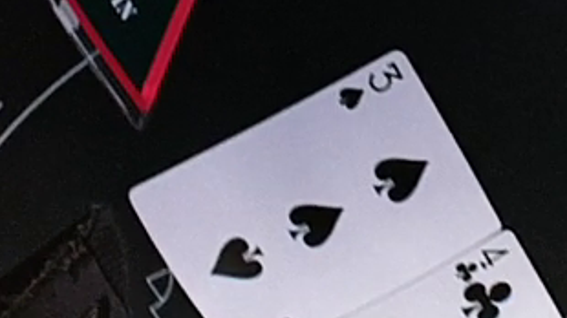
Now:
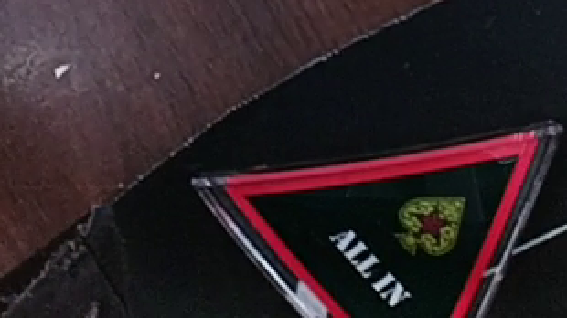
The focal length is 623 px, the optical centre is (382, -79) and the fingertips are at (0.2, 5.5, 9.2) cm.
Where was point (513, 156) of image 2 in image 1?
out of view
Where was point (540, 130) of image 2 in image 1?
out of view
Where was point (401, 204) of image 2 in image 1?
out of view
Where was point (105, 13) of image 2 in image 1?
out of view
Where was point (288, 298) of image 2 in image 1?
[53, 10]
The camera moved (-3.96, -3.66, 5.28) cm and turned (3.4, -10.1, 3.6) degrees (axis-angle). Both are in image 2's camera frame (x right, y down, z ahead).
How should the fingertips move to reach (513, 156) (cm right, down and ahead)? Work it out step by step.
Same point in image 1: out of view, so can't triangulate
Depth by eye ≈ 11.0 cm
Right of the camera ≈ 2.5 cm
Down from the camera ≈ 4.4 cm
From the fingertips = (right, down, depth) - fingertips = (2.5, 4.4, 11.0) - (0.2, 5.5, 9.2) = (2.3, -1.1, 1.8) cm
Would closing now pinch that exact spot? no
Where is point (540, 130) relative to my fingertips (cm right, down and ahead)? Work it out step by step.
Same point in image 1: out of view, so can't triangulate
Depth by eye ≈ 10.9 cm
Right of the camera ≈ 3.0 cm
Down from the camera ≈ 3.9 cm
From the fingertips = (right, down, depth) - fingertips = (3.0, 3.9, 10.9) - (0.2, 5.5, 9.2) = (2.8, -1.6, 1.7) cm
Would closing now pinch that exact spot? no
